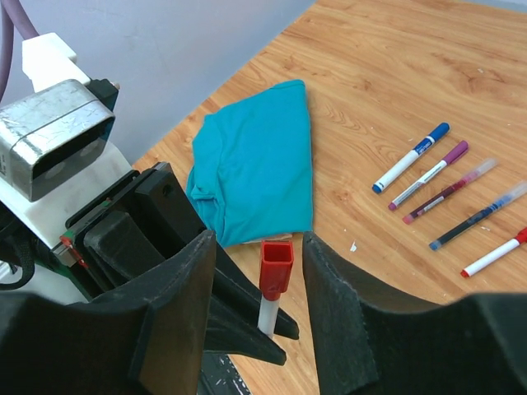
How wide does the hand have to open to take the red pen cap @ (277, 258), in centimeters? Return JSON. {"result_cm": 1.2}
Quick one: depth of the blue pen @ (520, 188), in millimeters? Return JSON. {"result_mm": 390}
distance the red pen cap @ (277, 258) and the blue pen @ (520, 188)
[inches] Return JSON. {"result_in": 16.0}
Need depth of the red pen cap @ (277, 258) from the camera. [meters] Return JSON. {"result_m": 0.133}
